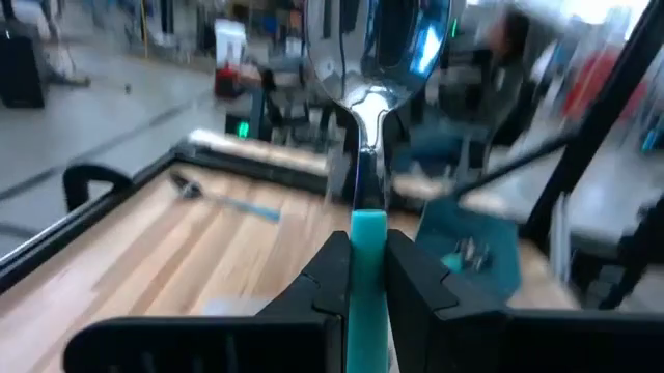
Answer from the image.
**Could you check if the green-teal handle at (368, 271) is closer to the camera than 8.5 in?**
Yes.

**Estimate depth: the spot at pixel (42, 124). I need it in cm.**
I'd estimate 252.9 cm.

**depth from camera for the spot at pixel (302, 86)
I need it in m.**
0.267 m.

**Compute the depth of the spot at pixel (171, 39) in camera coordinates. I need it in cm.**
I'd say 465.3 cm.

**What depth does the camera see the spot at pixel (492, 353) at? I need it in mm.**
Depth: 44 mm.

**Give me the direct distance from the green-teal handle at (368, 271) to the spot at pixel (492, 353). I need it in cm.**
About 5.5 cm, straight-line.

